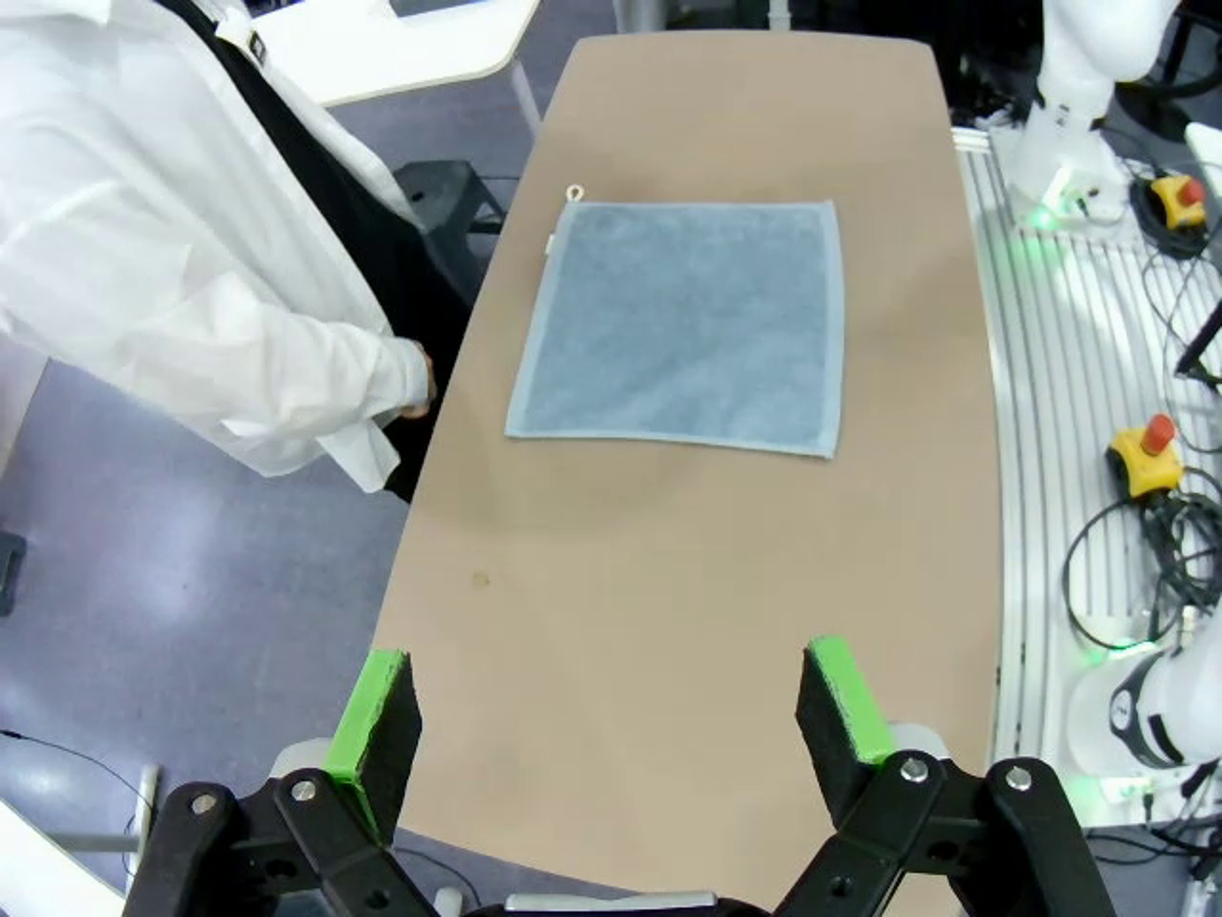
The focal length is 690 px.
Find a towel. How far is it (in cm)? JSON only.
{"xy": [688, 323], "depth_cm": 74.8}
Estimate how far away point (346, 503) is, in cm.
181.1
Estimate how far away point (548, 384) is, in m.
0.751
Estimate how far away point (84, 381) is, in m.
2.334
